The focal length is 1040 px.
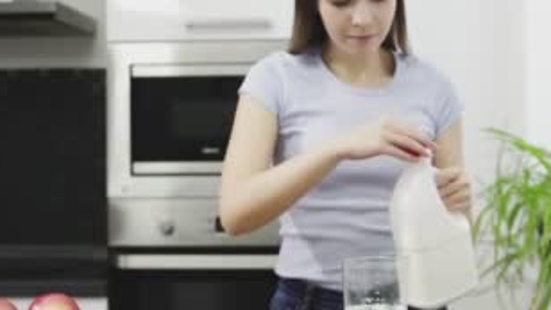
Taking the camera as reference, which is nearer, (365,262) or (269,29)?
(365,262)

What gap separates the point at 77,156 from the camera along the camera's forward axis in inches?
128

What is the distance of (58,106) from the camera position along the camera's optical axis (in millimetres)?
3243

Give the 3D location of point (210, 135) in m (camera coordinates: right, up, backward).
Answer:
(-0.18, 0.06, -2.94)

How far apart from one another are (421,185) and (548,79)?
1746mm

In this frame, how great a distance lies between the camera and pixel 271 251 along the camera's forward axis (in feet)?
9.38

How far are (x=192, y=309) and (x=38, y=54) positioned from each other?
0.98 metres

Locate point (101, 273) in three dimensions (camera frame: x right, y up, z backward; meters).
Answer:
(-0.47, -0.32, -2.81)

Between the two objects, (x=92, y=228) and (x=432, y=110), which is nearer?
(x=432, y=110)

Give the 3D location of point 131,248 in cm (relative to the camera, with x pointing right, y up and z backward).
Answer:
(-41, -27, -298)

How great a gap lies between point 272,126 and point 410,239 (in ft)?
1.31

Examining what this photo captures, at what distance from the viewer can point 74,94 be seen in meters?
3.24

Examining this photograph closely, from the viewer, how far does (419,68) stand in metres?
1.79

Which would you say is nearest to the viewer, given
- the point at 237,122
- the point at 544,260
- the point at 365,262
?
the point at 365,262

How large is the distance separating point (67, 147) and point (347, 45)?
5.87 ft

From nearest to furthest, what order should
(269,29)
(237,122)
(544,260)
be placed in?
(237,122) < (544,260) < (269,29)

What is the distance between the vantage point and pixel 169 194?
297 centimetres

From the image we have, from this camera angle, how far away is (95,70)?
3221 mm

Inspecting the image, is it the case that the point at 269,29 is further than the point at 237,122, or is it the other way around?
the point at 269,29

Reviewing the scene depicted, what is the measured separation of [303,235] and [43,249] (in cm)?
171

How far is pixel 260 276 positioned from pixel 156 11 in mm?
781

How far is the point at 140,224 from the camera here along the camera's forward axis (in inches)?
118

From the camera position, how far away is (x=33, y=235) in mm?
3280
